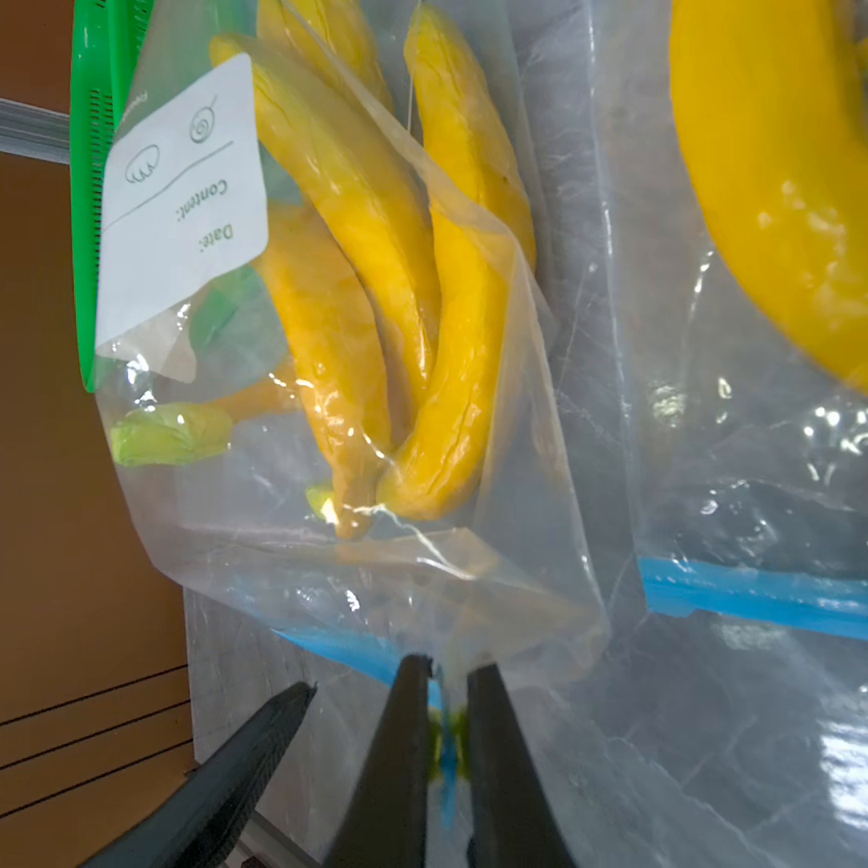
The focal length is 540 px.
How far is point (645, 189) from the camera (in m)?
0.161
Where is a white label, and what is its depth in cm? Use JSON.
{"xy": [186, 199], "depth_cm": 15.3}
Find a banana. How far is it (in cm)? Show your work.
Pixel: (324, 142)
Opposite edges: (324, 220), (410, 172)
Span in pixels = √((410 − 324)² + (220 − 172)²) = 98 px
Physical span ≈ 3.2 cm
Distance = focal length × physical span / span in pixels = 540 × 3.2 / 98 = 17.6 cm
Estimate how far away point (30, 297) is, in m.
0.635
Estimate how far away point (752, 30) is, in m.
0.110
